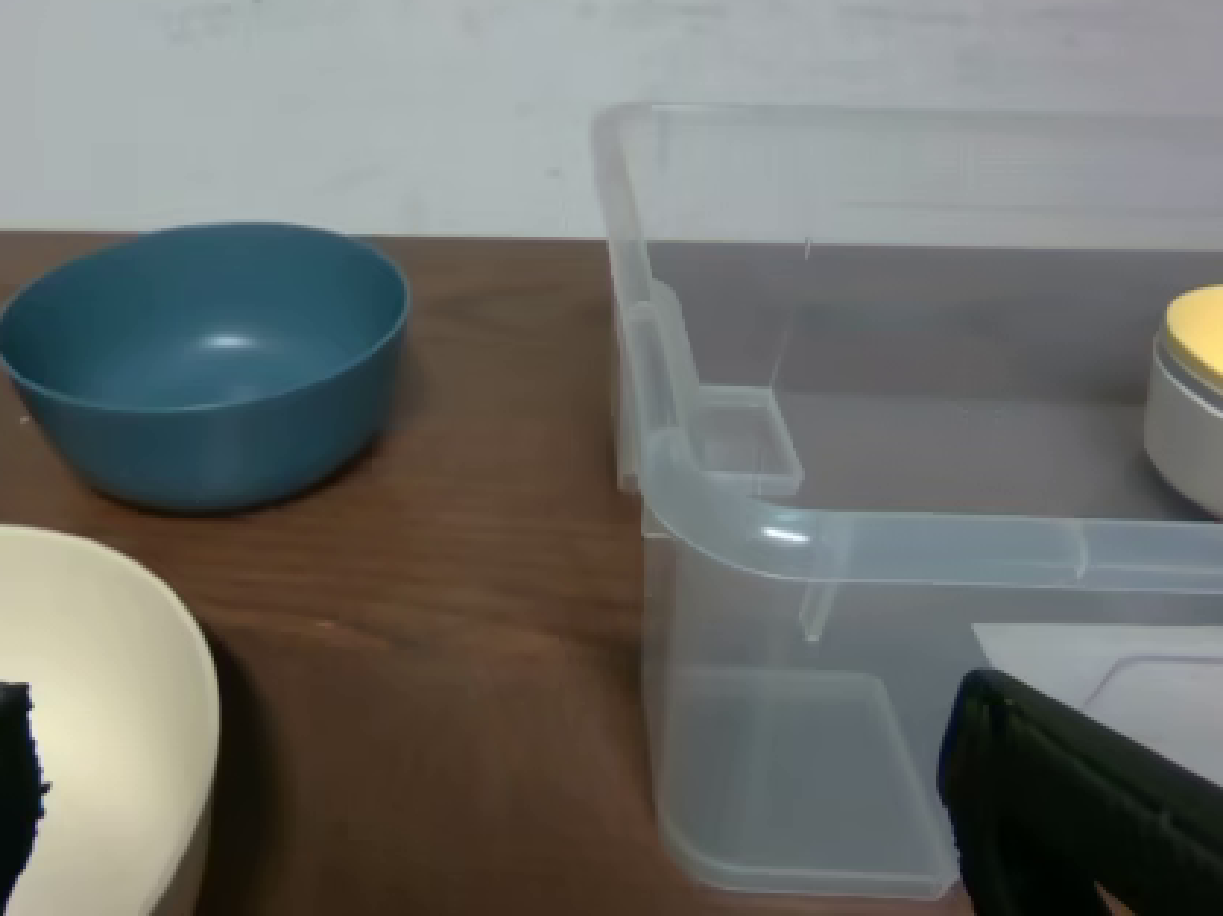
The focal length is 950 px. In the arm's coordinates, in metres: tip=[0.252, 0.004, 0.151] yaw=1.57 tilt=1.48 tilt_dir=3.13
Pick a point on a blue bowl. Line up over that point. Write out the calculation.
Blue bowl: at (203, 343)
Going straight down, the gripper lands: below the picture
Error right in the picture ~ -0.126 m
Error up in the picture ~ 0.349 m
Picture right, in the arm's axes = (cos(yaw), sin(yaw)) = (cos(1.57), sin(1.57)) = (0.001, 1.000)
Picture up, in the arm's axes = (-sin(yaw), cos(yaw)) = (-1.000, 0.001)
Move = error right * picture right + error up * picture up = -0.126 * (0.001, 1.000) + 0.349 * (-1.000, 0.001) = (-0.349, -0.126) m
Goal = tip + move = (0.252, 0.004) + (-0.349, -0.126) = (-0.097, -0.122) m
Distance to move = sqrt((-0.349)**2 + (-0.126)**2) = 0.371 m
Lined up before moving (within 0.02 m)? 0.371 >= 0.02, so no
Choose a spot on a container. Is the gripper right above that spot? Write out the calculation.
Container: at (905, 276)
Going straight down, the gripper lands: below the picture
Error right in the picture ~ 0.191 m
Error up in the picture ~ 0.309 m
Picture right, in the arm's axes = (cos(yaw), sin(yaw)) = (cos(1.57), sin(1.57)) = (0.001, 1.000)
Picture up, in the arm's axes = (-sin(yaw), cos(yaw)) = (-1.000, 0.001)
Move = error right * picture right + error up * picture up = 0.191 * (0.001, 1.000) + 0.309 * (-1.000, 0.001) = (-0.309, 0.191) m
Goal = tip + move = (0.252, 0.004) + (-0.309, 0.191) = (-0.057, 0.195) m
Distance to move = sqrt((-0.309)**2 + 0.191**2) = 0.363 m
Lined up (within 0.02 m)? 0.363 >= 0.02, so no
